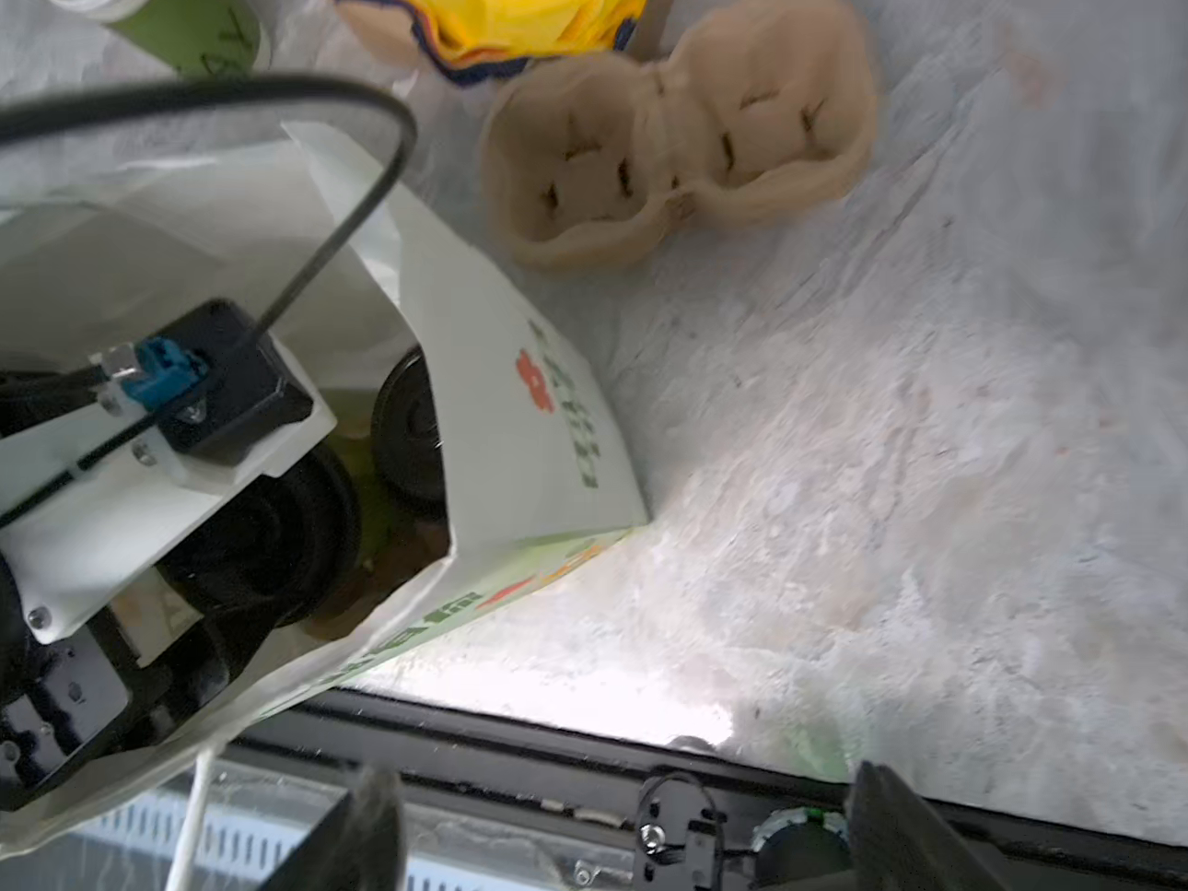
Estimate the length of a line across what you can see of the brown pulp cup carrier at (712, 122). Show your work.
Physical size ≈ 21.9 cm
Edges: (484, 192), (873, 73)
Apparent size = √((873 − 484)² + (192 − 73)²) = 407 px
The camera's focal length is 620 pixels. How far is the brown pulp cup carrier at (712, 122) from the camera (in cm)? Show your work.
Depth = focal length × physical size ÷ apparent size = 620 × 21.9 ÷ 407 = 33.4 cm
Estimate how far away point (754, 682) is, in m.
0.38
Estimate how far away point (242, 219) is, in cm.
19.0
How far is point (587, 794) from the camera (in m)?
0.39
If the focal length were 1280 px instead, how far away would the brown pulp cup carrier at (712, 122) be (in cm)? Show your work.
Depth = focal length × physical size ÷ apparent size = 1280 × 21.9 ÷ 407 = 68.9 cm
